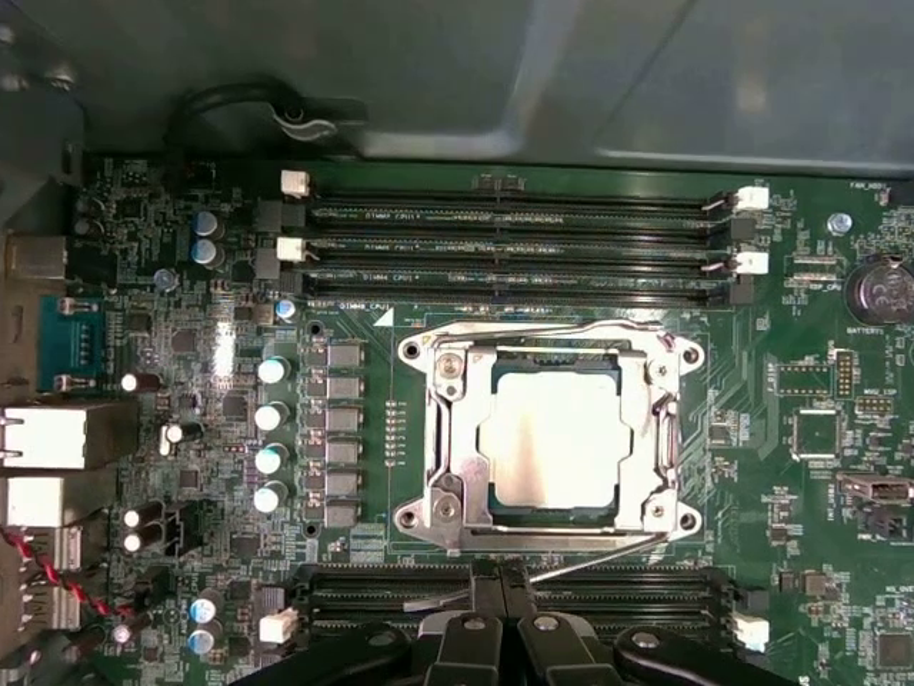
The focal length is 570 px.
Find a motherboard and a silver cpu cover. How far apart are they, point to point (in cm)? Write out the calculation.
Motherboard: at (357, 379), depth ≈ 18.1 cm
Silver cpu cover: at (550, 418), depth ≈ 18.2 cm
Difference in the image plane ≈ 6.3 cm
Depth difference = 18.2 − 18.1 = 0.1 cm
Distance = √(difference in the image plane² + depth difference²) = √(6.3² + 0.1²) = 6.3 cm
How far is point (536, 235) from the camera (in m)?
0.189
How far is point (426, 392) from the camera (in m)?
0.187
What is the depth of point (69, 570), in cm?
17.1
